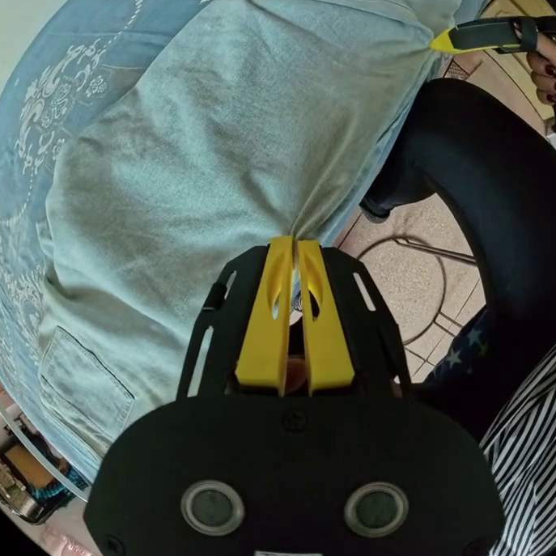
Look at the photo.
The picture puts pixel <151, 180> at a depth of 12in.
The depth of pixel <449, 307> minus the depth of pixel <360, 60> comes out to 36in.
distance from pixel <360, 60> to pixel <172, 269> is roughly 18in
